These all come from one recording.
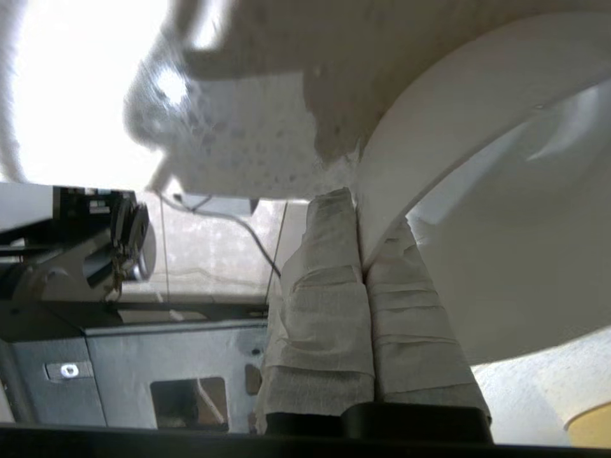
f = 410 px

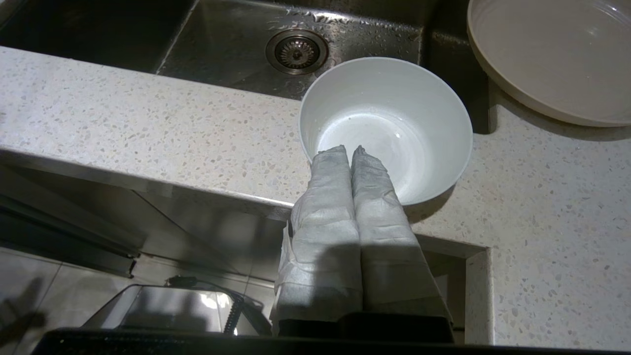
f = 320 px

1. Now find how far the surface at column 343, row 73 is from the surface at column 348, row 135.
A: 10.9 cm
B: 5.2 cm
B
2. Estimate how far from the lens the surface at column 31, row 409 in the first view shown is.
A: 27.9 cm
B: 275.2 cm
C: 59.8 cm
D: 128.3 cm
A
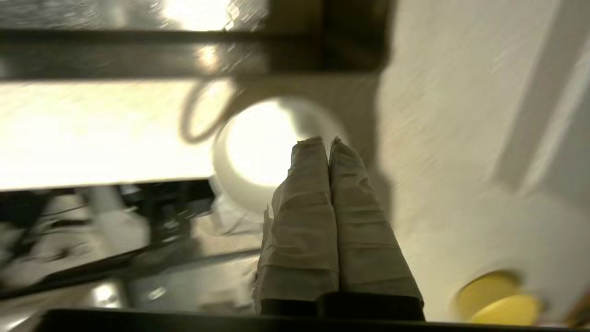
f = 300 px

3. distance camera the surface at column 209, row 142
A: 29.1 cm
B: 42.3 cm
A
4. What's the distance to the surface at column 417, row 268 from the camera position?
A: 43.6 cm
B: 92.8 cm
A
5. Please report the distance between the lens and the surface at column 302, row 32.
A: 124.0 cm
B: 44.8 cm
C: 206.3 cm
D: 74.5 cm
B
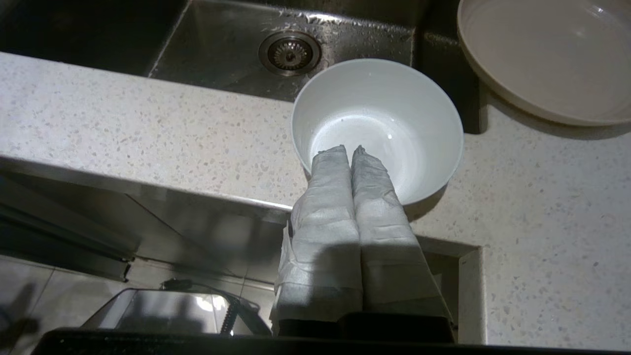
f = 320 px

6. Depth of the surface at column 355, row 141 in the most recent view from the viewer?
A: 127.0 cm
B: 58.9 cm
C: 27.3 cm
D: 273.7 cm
C
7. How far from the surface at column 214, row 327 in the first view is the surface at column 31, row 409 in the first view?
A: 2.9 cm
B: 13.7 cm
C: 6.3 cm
B
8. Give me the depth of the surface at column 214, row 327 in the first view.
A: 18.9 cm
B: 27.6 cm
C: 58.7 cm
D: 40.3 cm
B
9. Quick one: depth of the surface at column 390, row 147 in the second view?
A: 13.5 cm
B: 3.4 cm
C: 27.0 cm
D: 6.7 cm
C
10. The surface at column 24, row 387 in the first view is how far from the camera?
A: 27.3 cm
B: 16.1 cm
A
